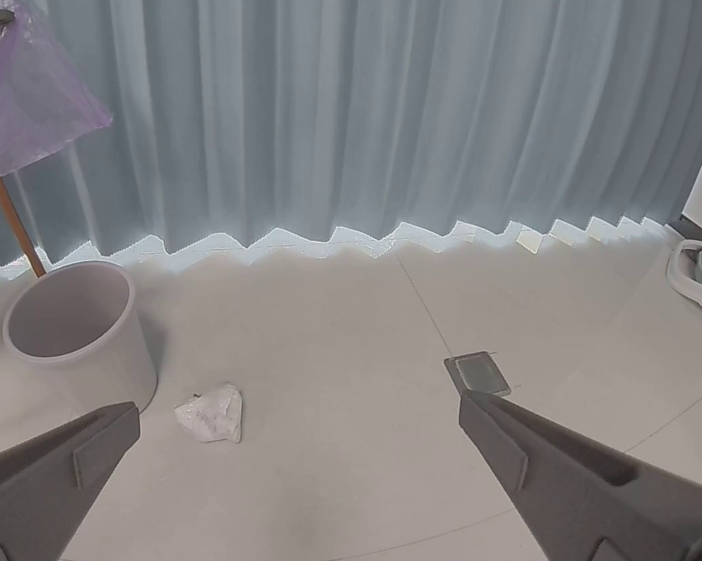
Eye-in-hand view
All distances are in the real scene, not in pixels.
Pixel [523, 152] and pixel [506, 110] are 13.6 cm apart.
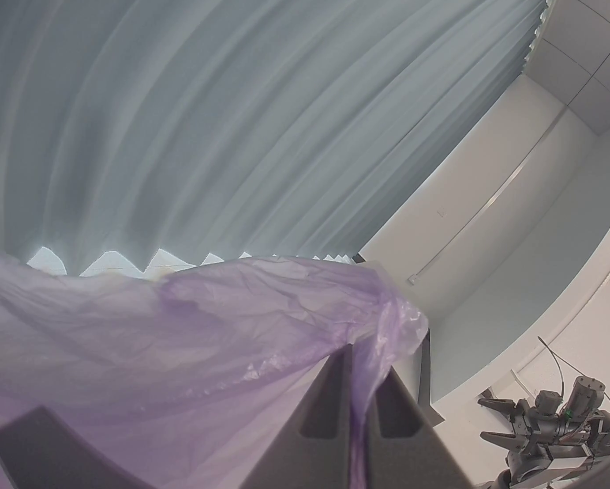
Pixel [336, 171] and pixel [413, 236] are 135.4 cm apart.
